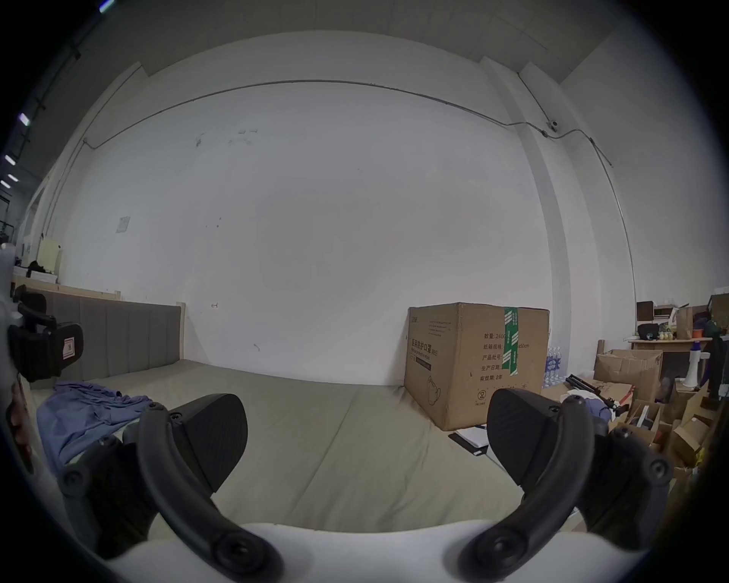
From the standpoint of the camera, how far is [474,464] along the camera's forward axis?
1.443 ft

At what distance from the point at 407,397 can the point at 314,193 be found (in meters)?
1.386

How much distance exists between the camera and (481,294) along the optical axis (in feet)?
4.664

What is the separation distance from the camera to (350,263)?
4.358ft

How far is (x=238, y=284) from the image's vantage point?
4.032ft

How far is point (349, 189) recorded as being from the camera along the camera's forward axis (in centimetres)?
138.2

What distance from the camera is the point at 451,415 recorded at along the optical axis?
68.2 centimetres

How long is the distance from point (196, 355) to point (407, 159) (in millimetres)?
2092

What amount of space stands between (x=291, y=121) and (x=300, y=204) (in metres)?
0.885

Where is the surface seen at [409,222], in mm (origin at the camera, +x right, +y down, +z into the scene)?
(310, -476, 1405)

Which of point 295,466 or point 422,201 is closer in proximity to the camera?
point 295,466

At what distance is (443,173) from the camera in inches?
58.79

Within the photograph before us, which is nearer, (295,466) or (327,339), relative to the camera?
(295,466)

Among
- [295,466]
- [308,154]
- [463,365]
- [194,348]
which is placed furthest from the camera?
[308,154]

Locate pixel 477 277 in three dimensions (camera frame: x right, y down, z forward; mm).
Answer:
(823, -104, 1431)

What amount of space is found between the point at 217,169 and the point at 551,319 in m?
3.206

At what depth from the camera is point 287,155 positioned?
135.9 centimetres

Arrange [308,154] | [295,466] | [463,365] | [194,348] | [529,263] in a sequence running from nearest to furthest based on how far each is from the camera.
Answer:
1. [295,466]
2. [463,365]
3. [194,348]
4. [308,154]
5. [529,263]

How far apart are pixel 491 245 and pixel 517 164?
120.1 centimetres

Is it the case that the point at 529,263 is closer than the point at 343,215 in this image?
No

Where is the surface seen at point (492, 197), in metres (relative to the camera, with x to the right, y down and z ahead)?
(1.104, -0.813, 1.537)

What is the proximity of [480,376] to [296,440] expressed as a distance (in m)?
0.683

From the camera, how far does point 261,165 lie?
4.355ft
